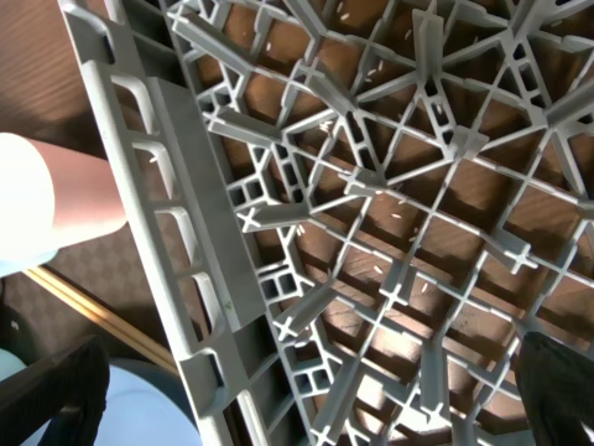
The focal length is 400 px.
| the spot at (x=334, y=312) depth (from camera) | 271 millimeters |
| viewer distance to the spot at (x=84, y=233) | 279 millimeters |
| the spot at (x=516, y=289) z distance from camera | 233 millimeters |
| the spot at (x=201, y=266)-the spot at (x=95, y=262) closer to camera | the spot at (x=201, y=266) |
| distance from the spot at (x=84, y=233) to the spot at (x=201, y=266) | 104 millimeters |
